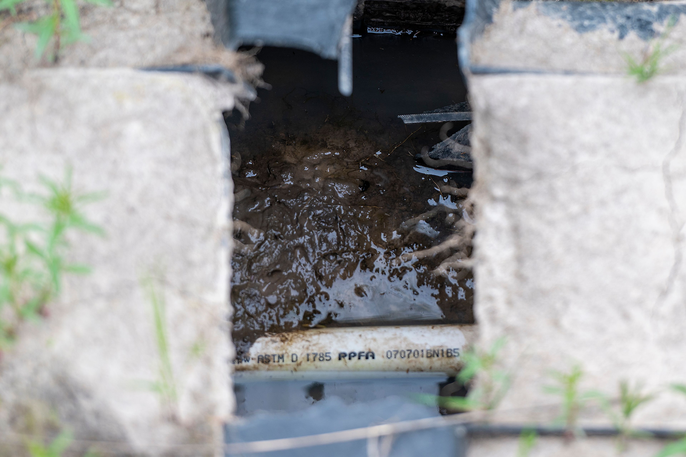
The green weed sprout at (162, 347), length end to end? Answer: 0.130 meters
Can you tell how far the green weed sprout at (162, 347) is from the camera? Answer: 0.520 meters
